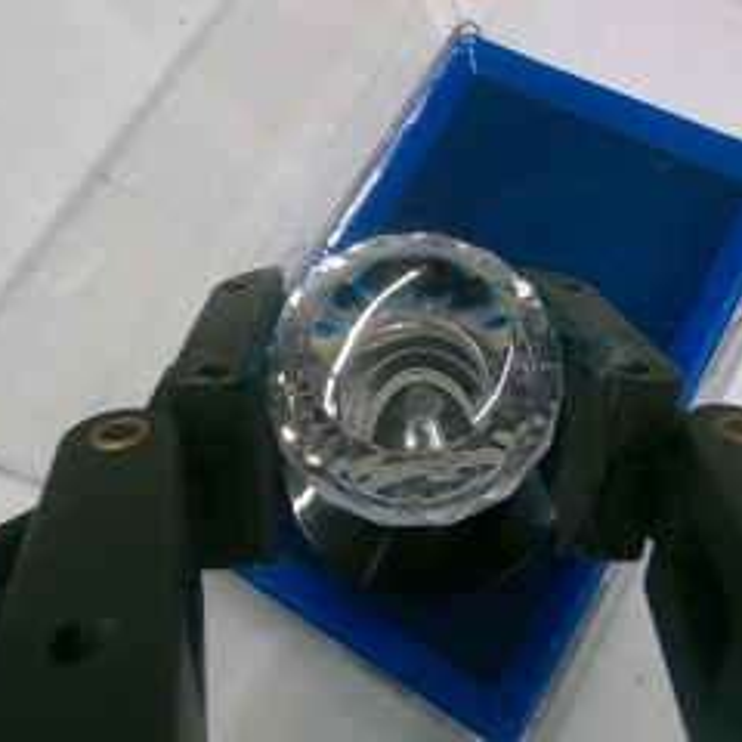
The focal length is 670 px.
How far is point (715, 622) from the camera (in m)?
0.07
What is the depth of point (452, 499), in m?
0.09
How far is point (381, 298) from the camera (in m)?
0.10
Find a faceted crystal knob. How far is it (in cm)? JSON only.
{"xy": [412, 347], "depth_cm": 9.6}
